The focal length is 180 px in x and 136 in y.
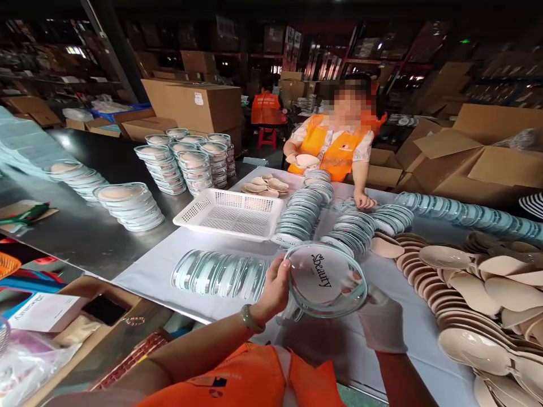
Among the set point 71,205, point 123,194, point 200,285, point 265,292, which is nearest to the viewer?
point 265,292

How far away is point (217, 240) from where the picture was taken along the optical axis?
0.746m

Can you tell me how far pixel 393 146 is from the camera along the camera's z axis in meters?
3.382

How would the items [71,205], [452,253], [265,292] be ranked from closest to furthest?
[265,292] < [452,253] < [71,205]

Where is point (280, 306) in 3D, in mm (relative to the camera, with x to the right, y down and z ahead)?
(16, 243, 316)

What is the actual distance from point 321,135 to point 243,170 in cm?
66.6

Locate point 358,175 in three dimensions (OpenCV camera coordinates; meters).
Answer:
(0.479, -0.204, 0.993)

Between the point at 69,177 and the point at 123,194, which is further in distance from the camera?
the point at 69,177

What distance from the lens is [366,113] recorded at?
2.343m

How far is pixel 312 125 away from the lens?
1.048 meters

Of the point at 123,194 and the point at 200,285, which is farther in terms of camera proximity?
the point at 123,194

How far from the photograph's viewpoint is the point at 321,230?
844 millimetres

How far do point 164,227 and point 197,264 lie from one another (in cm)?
44.4

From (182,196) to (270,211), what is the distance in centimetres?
60.4

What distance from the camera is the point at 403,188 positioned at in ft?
6.623

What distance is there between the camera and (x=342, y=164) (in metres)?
1.116

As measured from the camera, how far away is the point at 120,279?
622 millimetres

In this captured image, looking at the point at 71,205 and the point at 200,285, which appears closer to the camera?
the point at 200,285

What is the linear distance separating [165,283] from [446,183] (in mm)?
1944

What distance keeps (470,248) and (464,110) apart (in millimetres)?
1545

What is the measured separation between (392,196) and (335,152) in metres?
0.529

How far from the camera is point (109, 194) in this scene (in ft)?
2.233

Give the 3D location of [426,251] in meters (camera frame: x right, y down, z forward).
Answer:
(0.539, 0.219, 0.620)
